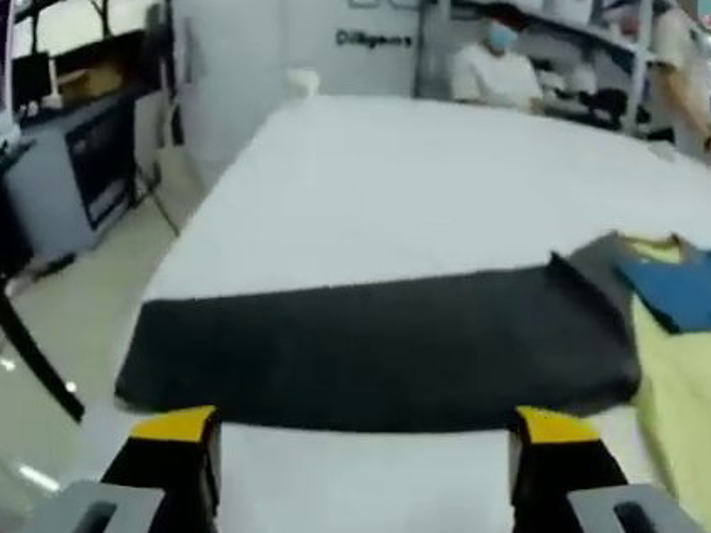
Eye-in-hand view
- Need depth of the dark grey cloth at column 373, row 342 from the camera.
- 9.6 in from the camera.
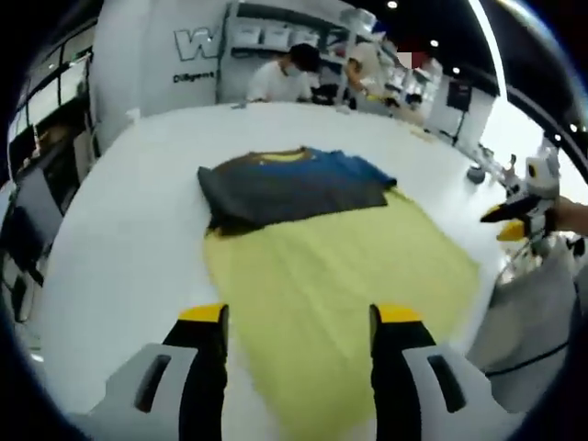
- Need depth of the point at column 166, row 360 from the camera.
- 1.8 in from the camera.
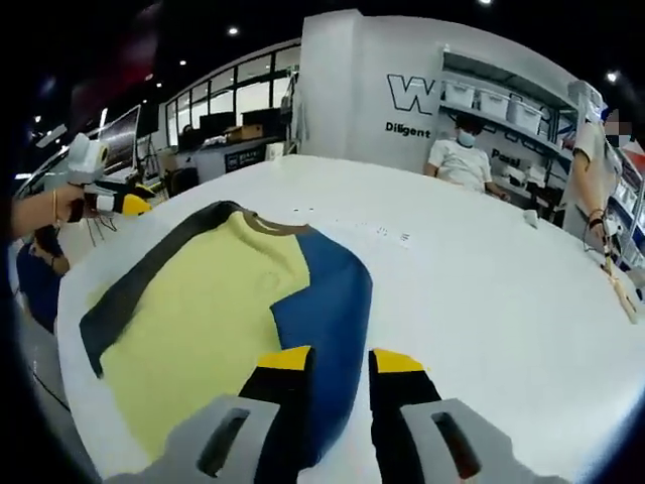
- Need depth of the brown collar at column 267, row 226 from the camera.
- 14.8 in from the camera.
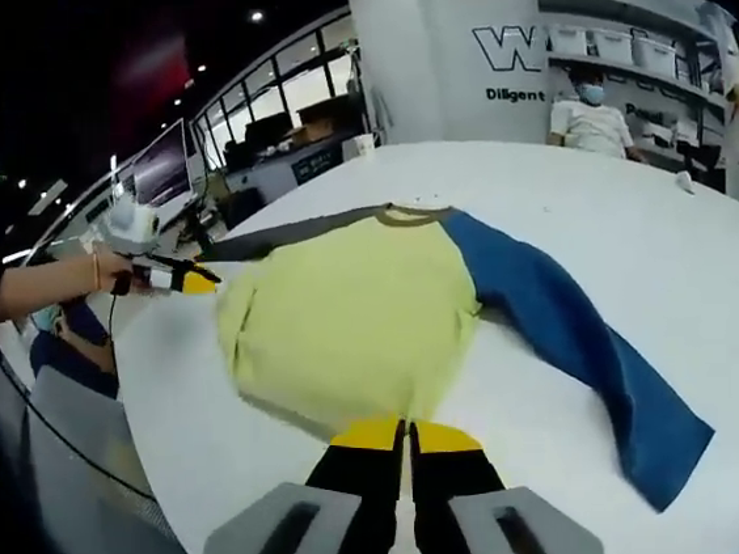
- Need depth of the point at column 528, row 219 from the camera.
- 14.1 in from the camera.
